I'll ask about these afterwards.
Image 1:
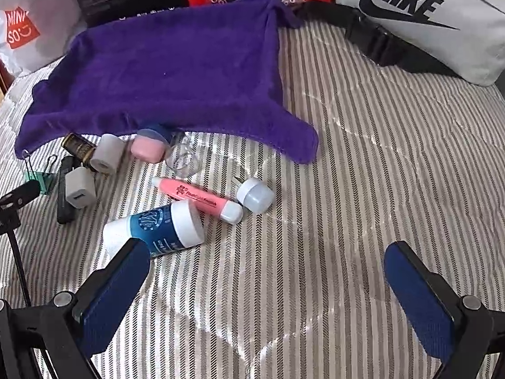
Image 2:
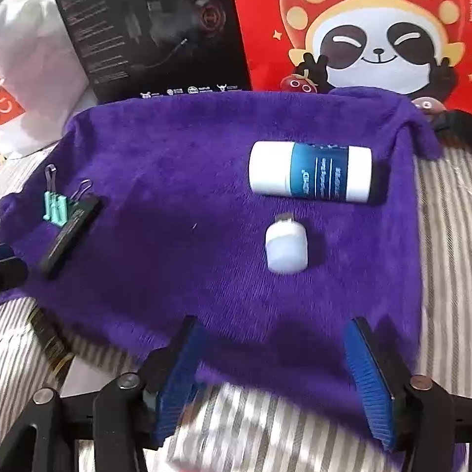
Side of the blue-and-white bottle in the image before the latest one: left.
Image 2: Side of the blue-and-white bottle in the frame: right.
